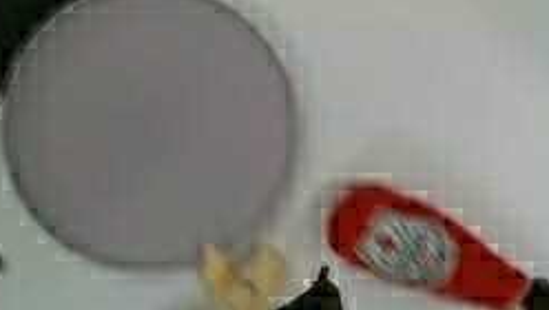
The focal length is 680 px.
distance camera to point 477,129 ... 587 millimetres
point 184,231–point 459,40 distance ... 288 millimetres
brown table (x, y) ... not in the image
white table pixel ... 490,91
